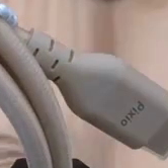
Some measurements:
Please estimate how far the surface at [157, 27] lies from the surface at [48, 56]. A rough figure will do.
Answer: roughly 14 in
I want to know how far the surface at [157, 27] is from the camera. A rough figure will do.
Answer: Looks like 17 in.
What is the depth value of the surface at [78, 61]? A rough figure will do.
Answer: Close to 4 in.
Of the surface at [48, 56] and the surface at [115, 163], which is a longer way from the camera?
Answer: Looks like the surface at [115, 163].
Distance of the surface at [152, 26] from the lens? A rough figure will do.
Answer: Maybe 17 in.
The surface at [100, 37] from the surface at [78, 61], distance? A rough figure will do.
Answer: ~13 in
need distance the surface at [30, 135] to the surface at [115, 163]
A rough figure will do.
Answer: That's roughly 11 in.
